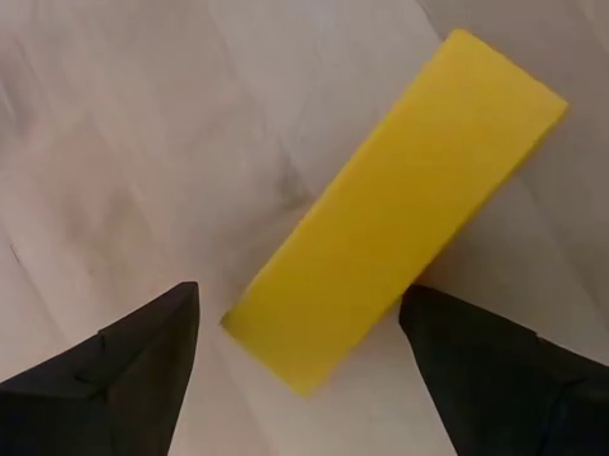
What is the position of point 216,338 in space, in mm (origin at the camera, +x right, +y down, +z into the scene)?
(-25, 32, 115)

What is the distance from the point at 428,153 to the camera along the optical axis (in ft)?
0.274

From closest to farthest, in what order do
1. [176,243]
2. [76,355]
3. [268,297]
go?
[76,355] → [268,297] → [176,243]

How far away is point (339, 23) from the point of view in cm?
10.2

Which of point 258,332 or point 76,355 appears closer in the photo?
point 76,355

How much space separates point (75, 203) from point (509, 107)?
0.114m

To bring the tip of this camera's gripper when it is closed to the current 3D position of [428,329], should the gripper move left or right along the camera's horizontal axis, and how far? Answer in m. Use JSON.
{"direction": "right", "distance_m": 0.027}

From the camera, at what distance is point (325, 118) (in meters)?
0.104

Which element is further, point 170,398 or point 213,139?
point 213,139

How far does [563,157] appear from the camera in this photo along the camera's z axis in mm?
98

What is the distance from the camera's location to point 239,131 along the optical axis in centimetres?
10.8

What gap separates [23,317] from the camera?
124 millimetres

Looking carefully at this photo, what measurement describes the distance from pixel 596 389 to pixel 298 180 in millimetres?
72

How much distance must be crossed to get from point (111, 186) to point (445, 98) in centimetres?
9.0

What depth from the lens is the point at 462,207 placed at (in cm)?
8.4

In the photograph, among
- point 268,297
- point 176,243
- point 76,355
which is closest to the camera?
point 76,355

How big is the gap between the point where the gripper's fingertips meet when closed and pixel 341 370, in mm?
20

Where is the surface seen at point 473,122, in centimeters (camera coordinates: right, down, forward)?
(3.2, -2.0, 8.2)

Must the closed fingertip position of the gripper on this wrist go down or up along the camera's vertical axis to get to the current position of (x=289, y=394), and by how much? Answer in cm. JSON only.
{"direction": "down", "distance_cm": 2.6}

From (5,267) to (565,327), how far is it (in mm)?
159

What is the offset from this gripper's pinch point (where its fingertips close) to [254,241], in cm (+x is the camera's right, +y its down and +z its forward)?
(-1.5, -1.7, 0.1)

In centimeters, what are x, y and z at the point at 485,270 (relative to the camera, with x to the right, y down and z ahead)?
(4.4, 1.0, 10.3)

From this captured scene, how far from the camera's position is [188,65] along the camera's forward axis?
0.354 ft

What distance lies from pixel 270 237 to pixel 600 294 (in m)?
0.079

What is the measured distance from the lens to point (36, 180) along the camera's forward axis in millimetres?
118

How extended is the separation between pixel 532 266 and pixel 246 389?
0.264 feet

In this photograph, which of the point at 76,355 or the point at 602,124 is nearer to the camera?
the point at 76,355
